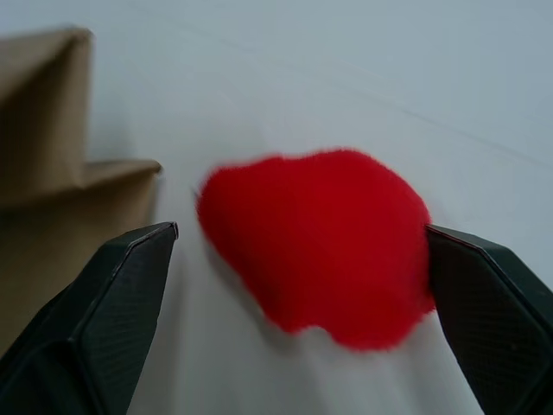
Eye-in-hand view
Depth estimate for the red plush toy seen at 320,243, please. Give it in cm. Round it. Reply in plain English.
The camera sees the red plush toy seen at 320,243 at a depth of 9 cm.
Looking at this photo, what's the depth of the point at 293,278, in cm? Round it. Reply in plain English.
The point at 293,278 lies at roughly 9 cm from the camera.
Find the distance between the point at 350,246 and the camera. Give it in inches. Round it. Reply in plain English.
The distance between the lens and the point at 350,246 is 3 in.
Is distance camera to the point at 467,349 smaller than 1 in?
no
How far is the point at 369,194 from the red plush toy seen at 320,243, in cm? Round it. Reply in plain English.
Measured point to point, the point at 369,194 and the red plush toy seen at 320,243 are 2 cm apart.
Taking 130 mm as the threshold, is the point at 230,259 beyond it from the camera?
no
